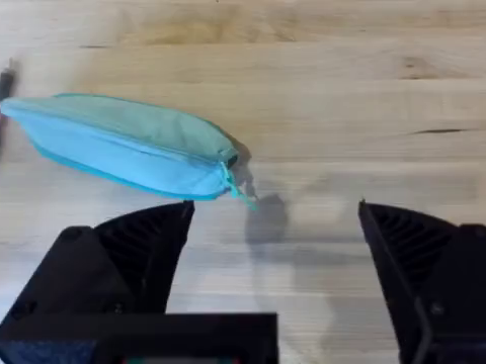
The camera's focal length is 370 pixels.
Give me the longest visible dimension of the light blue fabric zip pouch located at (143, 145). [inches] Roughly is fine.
approximately 8 inches
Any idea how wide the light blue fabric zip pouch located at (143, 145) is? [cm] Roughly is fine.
approximately 8 centimeters
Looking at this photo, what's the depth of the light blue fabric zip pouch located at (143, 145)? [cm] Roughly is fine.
approximately 32 centimeters
